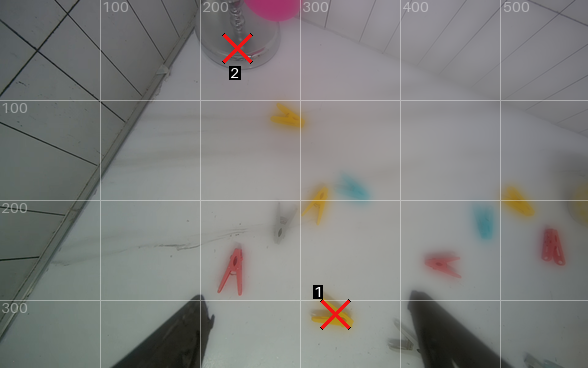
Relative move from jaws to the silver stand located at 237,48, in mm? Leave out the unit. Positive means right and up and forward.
[-112, +124, +355]

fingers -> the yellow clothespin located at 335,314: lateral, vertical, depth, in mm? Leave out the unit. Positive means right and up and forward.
[+45, -186, +112]

